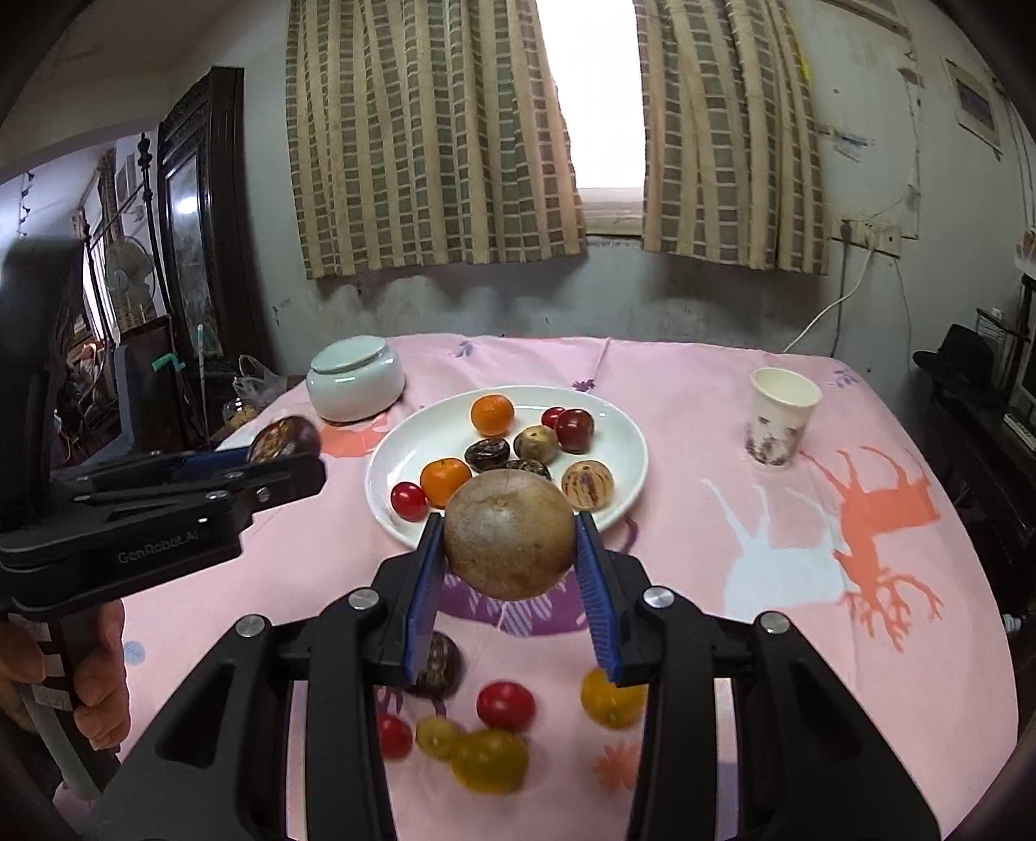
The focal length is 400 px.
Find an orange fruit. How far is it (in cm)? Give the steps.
Position in the image: (440, 477)
Edge pixels: (426, 496), (459, 459)
Size in the image = √((459 - 426)² + (496 - 459)²) = 50 px
Actual size ≈ 4.3 cm
Distance from the camera = focal length · actual size / size in the image = 400 · 4.3 / 50 = 34.4 cm
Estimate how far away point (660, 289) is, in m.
0.961
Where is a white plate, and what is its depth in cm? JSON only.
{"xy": [440, 430], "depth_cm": 43.5}
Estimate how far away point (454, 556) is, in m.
0.107
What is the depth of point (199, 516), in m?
0.080
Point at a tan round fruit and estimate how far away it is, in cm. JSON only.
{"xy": [509, 532], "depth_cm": 10.2}
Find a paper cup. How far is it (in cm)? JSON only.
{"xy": [782, 439], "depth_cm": 30.1}
